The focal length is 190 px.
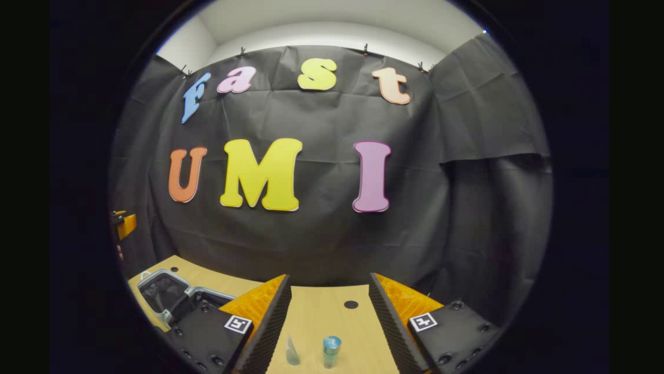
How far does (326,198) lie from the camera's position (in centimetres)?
75.8

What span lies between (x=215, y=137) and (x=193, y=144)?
138mm

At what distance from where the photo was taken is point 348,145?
0.780m

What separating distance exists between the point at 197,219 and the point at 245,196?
0.290 m

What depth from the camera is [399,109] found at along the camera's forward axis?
0.817 metres

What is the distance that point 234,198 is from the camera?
719 millimetres

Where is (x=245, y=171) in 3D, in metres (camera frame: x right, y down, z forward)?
(-0.355, -0.080, 0.731)

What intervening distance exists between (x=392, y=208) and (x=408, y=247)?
0.757 ft

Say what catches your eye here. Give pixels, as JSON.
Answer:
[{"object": "table", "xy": [318, 308]}, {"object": "small clear bottle", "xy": [292, 351]}, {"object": "suitcase", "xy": [172, 294]}, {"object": "blue-capped bottle", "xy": [331, 351]}]

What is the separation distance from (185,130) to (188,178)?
280 millimetres

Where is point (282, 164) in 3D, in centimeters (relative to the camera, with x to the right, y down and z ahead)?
(-19.7, -10.8, 75.2)

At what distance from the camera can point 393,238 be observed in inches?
31.53

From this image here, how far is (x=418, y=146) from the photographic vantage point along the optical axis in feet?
2.750

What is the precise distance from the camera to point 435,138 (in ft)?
2.835

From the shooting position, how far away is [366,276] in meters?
0.778
